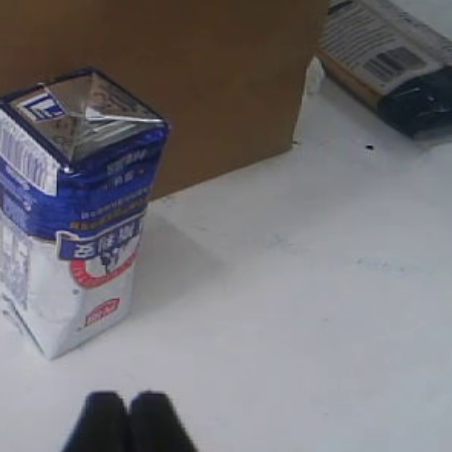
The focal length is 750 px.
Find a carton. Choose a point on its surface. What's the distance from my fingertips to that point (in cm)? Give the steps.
Where the fingertips would meet: pixel (127, 447), depth: about 12.0 cm
Carton: pixel (72, 210), depth: about 24.5 cm
Ahead = object depth - fingertip depth = 24.5 - 12.0 = 12.5 cm
Right of the fingertips: about -1.6 cm
Down from the fingertips: about -4.4 cm
Straight-line distance = sqrt(ahead^2 + right^2 + down^2) = sqrt(12.5^2 + (-1.6)^2 + (-4.4)^2) = 13.3 cm
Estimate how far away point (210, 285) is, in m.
0.34
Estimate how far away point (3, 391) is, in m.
0.29
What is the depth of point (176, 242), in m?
0.36
